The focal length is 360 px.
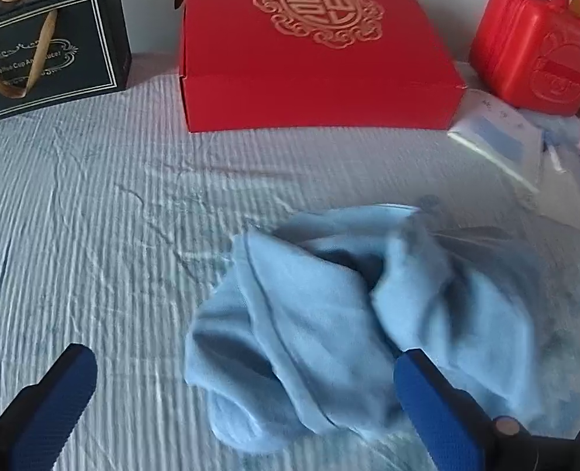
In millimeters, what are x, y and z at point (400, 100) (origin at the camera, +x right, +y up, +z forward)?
(149, 176, 434)

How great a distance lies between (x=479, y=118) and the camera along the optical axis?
1.694 feet

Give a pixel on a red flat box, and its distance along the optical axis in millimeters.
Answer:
(311, 49), 388 millimeters

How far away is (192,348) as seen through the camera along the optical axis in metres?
0.240

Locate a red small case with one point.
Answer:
[539,44]

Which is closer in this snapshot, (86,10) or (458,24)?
(86,10)

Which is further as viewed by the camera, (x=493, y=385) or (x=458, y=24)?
(x=458, y=24)

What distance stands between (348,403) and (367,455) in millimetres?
82

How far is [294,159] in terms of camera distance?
417 mm

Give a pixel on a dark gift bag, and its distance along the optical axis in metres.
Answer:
(44, 47), 0.350 metres

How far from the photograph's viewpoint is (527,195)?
44.6cm

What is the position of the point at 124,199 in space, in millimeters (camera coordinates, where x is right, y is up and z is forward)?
(-177, 40, 357)

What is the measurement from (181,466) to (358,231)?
0.735 feet

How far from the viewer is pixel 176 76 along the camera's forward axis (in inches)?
19.59

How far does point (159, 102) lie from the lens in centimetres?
45.7

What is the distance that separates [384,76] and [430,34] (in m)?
0.144

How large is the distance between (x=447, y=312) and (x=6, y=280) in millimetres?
399

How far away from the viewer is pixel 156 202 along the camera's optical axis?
0.359 meters

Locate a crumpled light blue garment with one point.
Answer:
(364,318)

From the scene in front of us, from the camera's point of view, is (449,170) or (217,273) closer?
(217,273)

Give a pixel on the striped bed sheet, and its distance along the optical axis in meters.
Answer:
[55, 225], 0.328 meters

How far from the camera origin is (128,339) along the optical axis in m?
0.275
